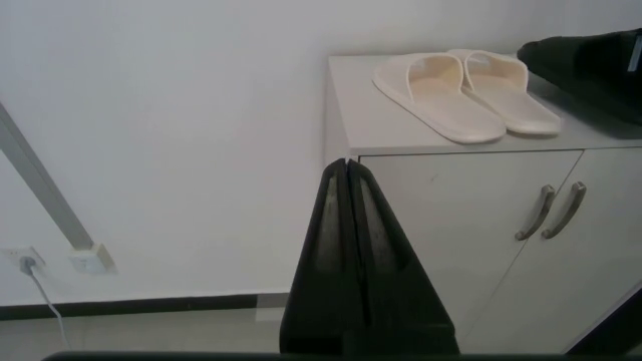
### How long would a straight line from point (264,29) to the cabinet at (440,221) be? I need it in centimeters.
44.1 centimetres.

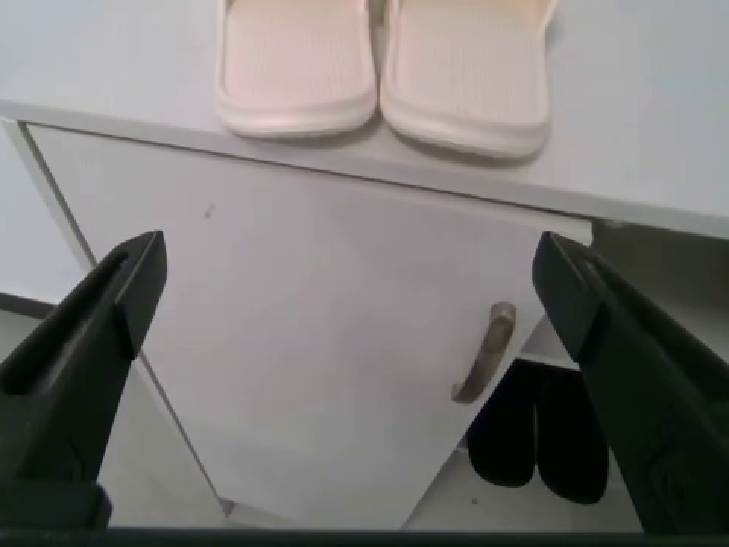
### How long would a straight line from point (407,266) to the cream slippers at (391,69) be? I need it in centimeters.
10.9 centimetres.

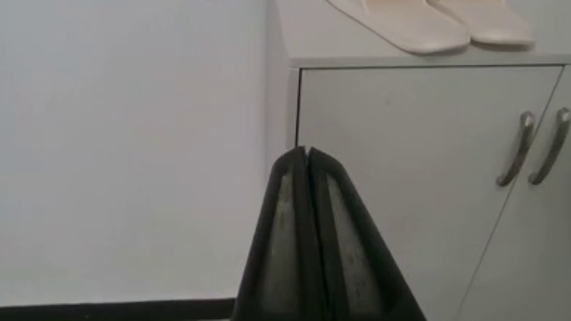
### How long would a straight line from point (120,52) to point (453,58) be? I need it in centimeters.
52.0 centimetres.

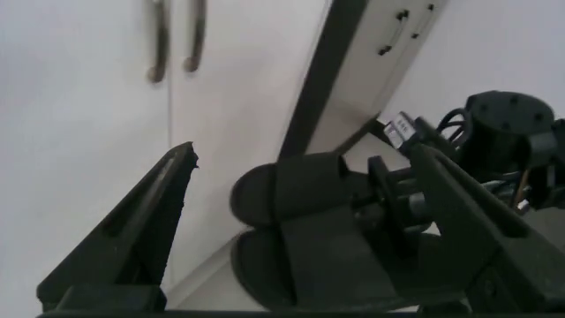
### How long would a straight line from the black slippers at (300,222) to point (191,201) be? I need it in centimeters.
28.0 centimetres.

